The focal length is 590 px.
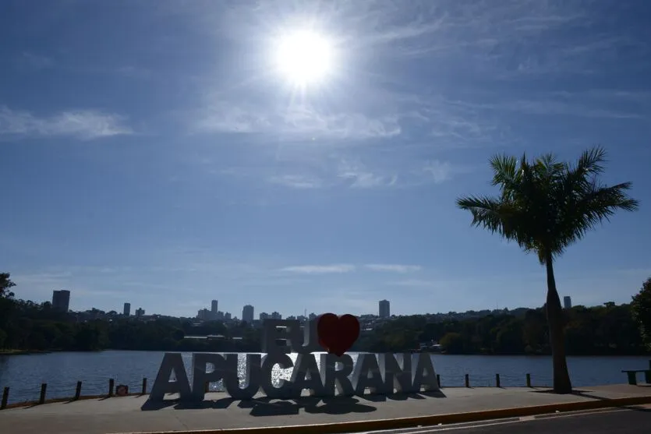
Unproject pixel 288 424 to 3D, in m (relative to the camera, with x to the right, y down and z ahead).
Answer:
(-0.93, 5.16, 14.68)

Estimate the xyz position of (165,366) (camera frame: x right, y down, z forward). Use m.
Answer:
(-5.52, 5.17, 20.38)

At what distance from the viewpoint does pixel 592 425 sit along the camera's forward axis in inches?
576

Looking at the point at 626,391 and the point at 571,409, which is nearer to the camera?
the point at 571,409

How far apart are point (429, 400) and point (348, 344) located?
4090 millimetres

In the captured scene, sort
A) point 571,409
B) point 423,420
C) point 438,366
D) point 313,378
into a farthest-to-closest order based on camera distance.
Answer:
point 438,366 > point 313,378 > point 571,409 > point 423,420

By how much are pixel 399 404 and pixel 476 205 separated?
925 cm

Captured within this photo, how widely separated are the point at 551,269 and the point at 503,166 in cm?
459

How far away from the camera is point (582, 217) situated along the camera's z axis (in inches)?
914

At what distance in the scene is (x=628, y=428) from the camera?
13.9 metres

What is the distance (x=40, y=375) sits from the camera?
65125 mm

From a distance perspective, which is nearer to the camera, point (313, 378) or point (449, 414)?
point (449, 414)

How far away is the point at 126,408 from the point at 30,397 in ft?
86.5

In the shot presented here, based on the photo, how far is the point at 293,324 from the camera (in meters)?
23.0

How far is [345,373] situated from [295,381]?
2129 mm

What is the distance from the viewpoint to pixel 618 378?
56.1 meters

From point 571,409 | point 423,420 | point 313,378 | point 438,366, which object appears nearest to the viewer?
point 423,420

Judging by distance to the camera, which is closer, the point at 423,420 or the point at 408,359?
the point at 423,420

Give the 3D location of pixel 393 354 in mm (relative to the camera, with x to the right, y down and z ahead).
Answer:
(2730, 5523, 23766)

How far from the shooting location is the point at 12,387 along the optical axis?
4962 cm

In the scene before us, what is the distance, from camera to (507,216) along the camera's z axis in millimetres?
23406

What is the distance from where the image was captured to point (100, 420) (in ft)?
47.6

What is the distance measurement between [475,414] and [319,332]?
7.90 meters
